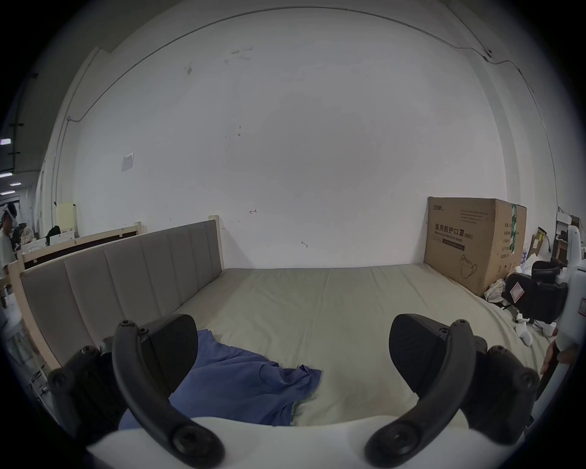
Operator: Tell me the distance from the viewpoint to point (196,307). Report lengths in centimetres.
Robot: 66cm
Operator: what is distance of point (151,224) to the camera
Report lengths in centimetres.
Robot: 117cm
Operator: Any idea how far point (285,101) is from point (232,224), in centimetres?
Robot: 92cm
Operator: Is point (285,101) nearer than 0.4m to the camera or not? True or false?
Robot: false
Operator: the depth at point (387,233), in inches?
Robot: 42in
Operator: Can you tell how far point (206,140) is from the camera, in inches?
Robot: 40in
